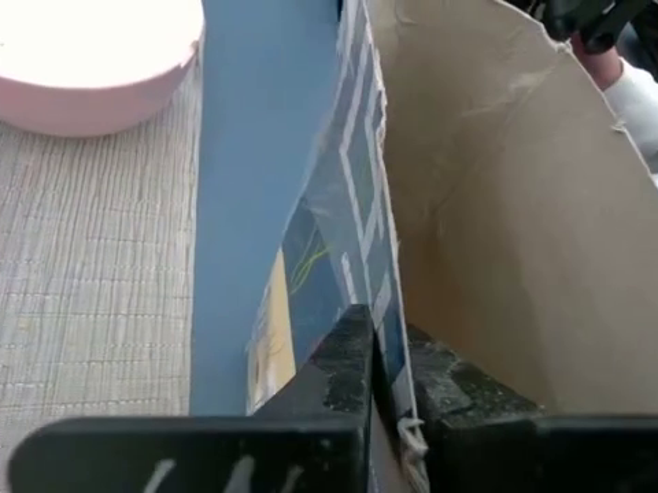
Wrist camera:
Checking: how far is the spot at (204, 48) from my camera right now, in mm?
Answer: Approx. 423mm
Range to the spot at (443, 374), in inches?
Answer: Approx. 2.7in
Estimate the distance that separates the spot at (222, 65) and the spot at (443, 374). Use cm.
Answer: Approx. 42.0cm
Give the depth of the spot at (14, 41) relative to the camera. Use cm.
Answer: Approx. 33.6cm
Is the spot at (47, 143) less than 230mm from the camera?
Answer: No
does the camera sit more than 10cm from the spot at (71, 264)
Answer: Yes
